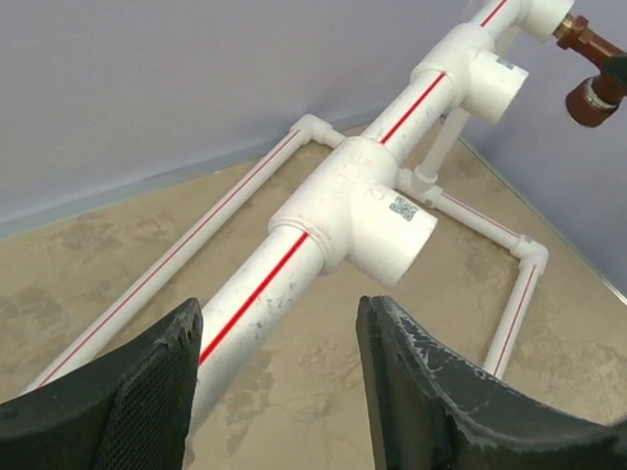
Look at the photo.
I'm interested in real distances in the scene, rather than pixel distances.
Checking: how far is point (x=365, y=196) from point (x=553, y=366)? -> about 56.4 cm
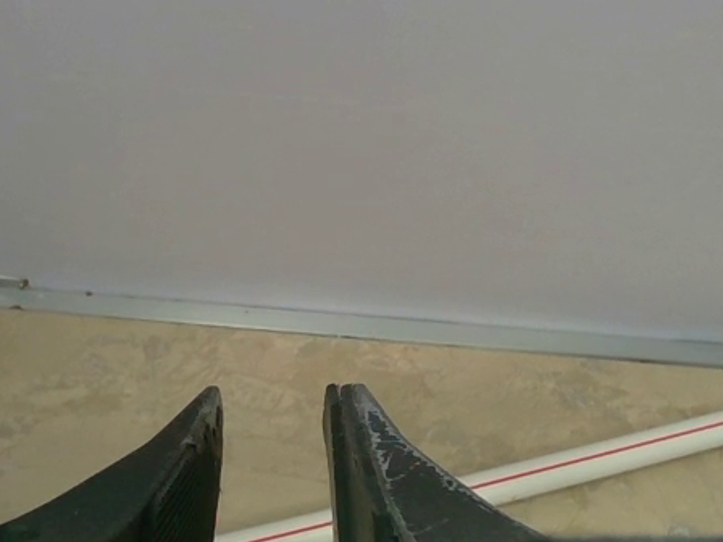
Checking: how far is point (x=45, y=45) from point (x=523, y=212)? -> about 32.1 cm
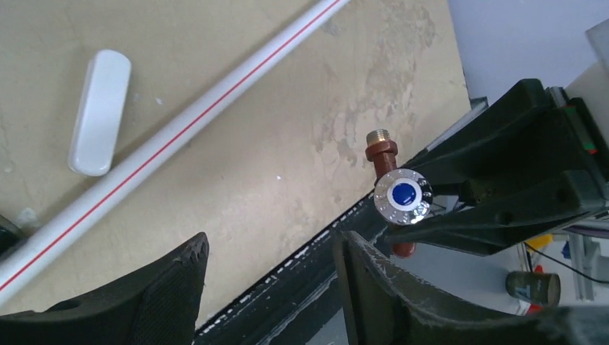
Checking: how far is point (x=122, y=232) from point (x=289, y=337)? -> about 24.2 cm
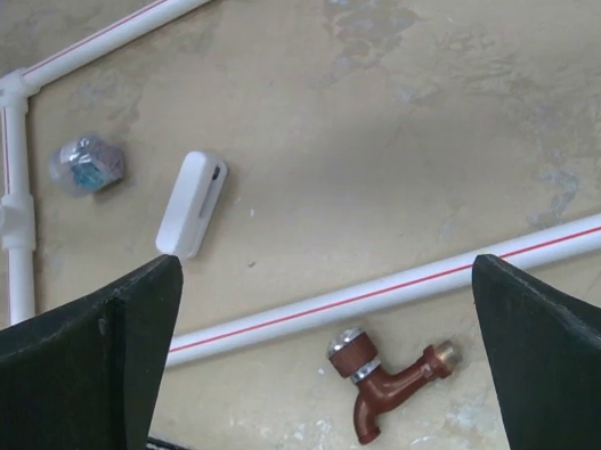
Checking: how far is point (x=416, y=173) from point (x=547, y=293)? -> about 33.5 cm
